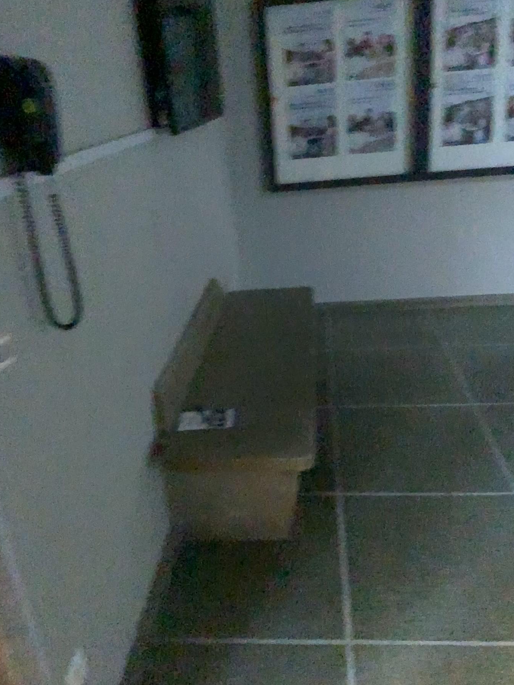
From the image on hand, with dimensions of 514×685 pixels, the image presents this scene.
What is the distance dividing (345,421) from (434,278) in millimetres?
1692

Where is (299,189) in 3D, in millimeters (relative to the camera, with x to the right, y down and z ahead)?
(282, -1010, 4019)

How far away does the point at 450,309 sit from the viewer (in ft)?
13.6

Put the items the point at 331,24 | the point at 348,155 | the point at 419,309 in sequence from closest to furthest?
the point at 331,24
the point at 348,155
the point at 419,309

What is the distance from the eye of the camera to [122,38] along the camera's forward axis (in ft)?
5.86

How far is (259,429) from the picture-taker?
2094 millimetres

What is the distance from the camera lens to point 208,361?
2.59 m

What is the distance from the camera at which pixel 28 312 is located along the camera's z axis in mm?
1173

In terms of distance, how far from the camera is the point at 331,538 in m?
2.23

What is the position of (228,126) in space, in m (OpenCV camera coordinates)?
(-0.18, -1.38, 3.88)

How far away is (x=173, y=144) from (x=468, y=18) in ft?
7.48

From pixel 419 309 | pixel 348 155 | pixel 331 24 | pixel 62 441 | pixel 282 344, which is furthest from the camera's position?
pixel 419 309

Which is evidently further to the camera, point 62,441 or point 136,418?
point 136,418

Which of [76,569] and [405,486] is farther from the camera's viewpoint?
[405,486]

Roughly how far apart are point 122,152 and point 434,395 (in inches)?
79.6

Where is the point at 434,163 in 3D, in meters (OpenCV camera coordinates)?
(1.13, -1.14, 3.87)

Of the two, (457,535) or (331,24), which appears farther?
(331,24)

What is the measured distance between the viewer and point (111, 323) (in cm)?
167

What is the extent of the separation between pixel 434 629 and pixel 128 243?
4.84ft

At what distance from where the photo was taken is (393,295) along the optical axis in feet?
14.0

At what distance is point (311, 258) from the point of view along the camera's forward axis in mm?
4218

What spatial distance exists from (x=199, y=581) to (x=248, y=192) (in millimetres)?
2672

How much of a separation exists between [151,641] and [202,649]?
17cm
